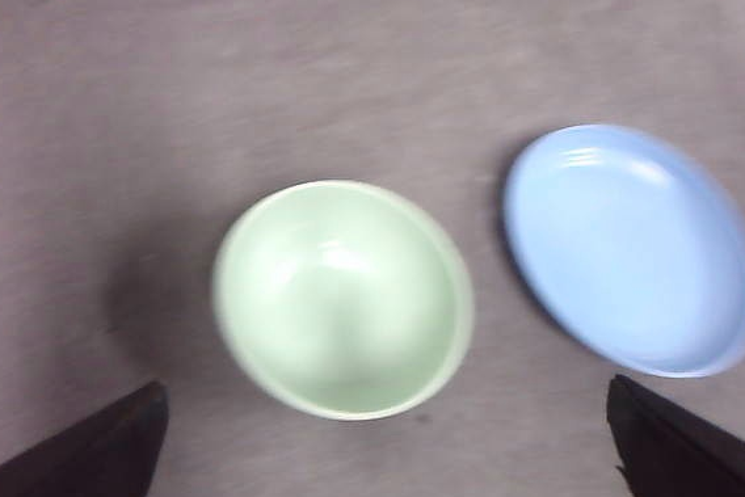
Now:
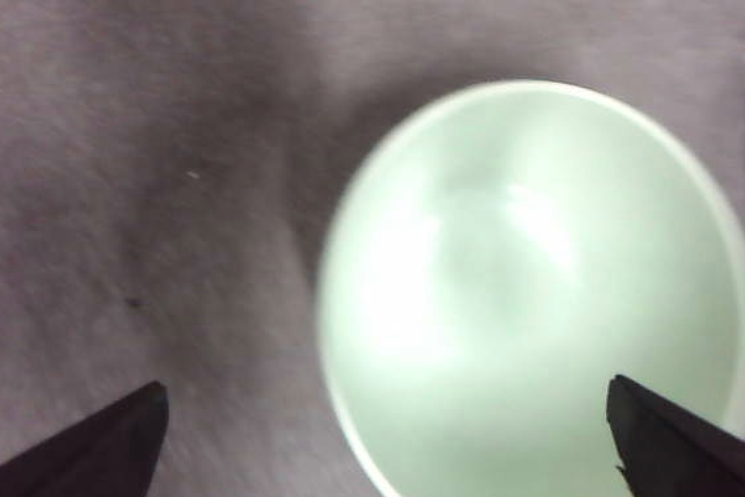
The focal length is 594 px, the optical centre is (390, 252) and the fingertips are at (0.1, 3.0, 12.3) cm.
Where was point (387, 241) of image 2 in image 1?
[260, 272]
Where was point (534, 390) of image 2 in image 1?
[359, 352]
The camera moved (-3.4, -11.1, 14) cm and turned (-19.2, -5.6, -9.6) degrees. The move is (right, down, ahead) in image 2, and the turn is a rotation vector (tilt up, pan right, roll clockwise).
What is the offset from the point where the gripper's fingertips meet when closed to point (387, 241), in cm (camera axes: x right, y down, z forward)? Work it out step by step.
Same point in image 1: (260, 272)
Lens distortion: small
Corrected for the turn = (260, 272) rotated by (19.2, 5.6, 9.6) degrees = (331, 51)
Parallax in y = 51 - 241 = -190 px
Pixels from centre = 51 - 252 = -201 px
Depth = (focal length * move down - pixels from centre * move ahead) / parallax = (594 * (-11.1) - (-201) * 14) / (-190) = (-6593.4 - (-2814)) / (-190) = -3779.4 / (-190) = 19.9 cm
Right of the camera = (x - centre x) * depth / focal length = (387 - 390) * 19.9 / 594 = -0.1 cm
Down from the camera = (y - centre y) * depth / focal length = (241 - 252) * 19.9 / 594 = -0.4 cm
From the fingertips = (right, down, depth) - fingertips = (-0.1, -0.4, 19.9) - (0.1, 3.0, 12.3) = (-0.2, -3.4, 7.6) cm
Would closing now pinch that exact spot? no
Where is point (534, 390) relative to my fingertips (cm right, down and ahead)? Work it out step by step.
Same point in image 1: (359, 352)
Lens distortion: small
Corrected for the turn = (359, 352) rotated by (19.2, 5.6, 9.6) degrees = (418, 150)
Parallax in y = 150 - 390 = -240 px
Pixels from centre = 150 - 252 = -102 px
Depth = (focal length * move down - pixels from centre * move ahead) / parallax = (594 * (-11.1) - (-102) * 14) / (-240) = (-6593.4 - (-1428)) / (-240) = -5165.4 / (-240) = 21.5 cm
Right of the camera = (x - centre x) * depth / focal length = (534 - 390) * 21.5 / 594 = 5.2 cm
Down from the camera = (y - centre y) * depth / focal length = (390 - 252) * 21.5 / 594 = 5.0 cm
From the fingertips = (right, down, depth) - fingertips = (5.2, 5.0, 21.5) - (0.1, 3.0, 12.3) = (5.1, 2.0, 9.2) cm
Would closing now pinch that exact spot? no
